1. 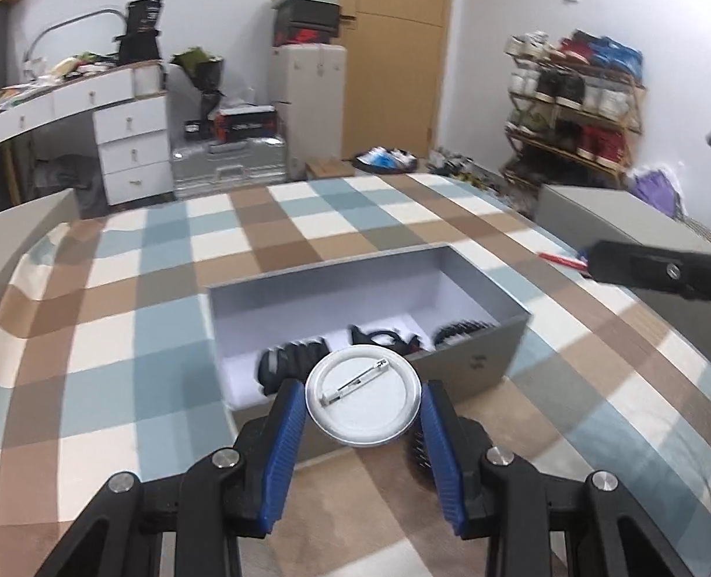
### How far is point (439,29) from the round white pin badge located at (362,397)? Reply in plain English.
Roughly 260.0cm.

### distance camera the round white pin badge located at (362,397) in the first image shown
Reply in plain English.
I'd estimate 12.6cm.

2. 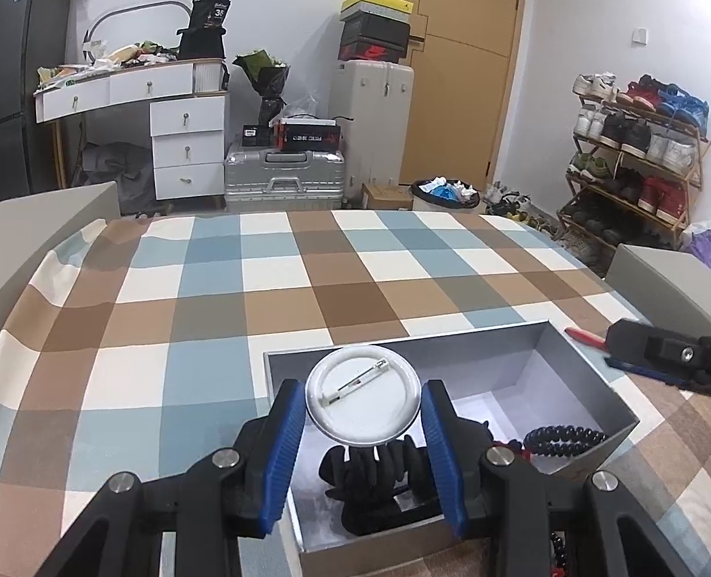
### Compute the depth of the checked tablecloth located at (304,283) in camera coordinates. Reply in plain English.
Somewhere near 34.3cm.

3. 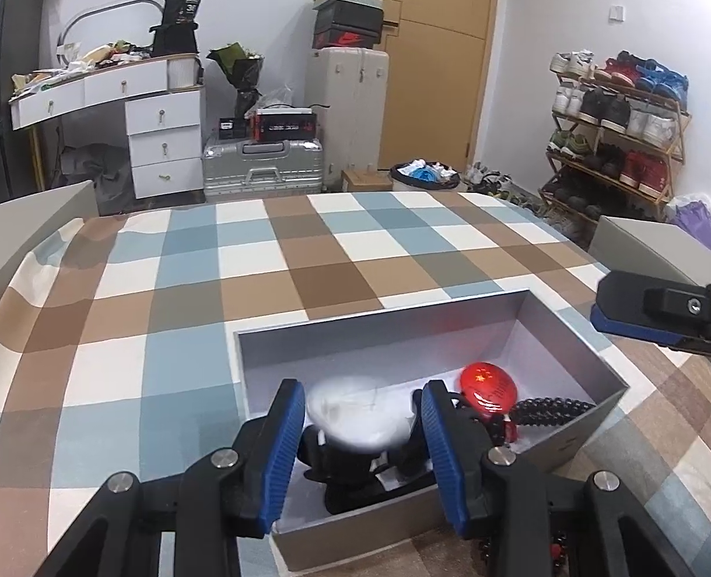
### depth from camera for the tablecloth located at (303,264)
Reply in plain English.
I'd say 34.2cm.

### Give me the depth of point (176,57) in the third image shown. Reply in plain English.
It's about 114.2cm away.

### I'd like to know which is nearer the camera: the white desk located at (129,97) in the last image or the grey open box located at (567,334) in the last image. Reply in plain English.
The grey open box is the nearer one.

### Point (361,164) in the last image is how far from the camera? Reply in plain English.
Maybe 160.9cm.

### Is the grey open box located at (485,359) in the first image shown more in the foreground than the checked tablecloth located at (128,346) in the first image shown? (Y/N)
Y

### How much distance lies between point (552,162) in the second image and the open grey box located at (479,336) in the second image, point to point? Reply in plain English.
It comes to 212.5cm.

